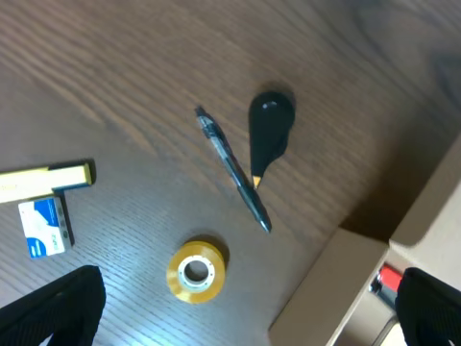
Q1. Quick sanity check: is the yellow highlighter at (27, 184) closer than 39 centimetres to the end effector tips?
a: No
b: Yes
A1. b: Yes

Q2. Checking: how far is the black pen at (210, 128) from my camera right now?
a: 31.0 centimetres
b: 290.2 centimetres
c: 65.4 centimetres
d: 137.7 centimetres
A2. a: 31.0 centimetres

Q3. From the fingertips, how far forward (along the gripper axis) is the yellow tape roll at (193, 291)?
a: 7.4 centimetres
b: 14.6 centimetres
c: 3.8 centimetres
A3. b: 14.6 centimetres

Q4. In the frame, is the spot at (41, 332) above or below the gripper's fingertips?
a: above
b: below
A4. b: below

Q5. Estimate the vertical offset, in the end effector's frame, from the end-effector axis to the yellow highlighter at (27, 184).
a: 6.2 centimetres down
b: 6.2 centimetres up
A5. a: 6.2 centimetres down

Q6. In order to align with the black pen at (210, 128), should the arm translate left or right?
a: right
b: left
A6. b: left

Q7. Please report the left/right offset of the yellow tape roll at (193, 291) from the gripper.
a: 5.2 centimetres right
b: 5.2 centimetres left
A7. b: 5.2 centimetres left

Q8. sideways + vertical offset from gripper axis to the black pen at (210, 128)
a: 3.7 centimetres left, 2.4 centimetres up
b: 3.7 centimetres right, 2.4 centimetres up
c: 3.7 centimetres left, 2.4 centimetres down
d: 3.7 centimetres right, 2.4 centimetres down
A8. c: 3.7 centimetres left, 2.4 centimetres down

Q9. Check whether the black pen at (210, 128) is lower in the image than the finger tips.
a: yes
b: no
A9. b: no

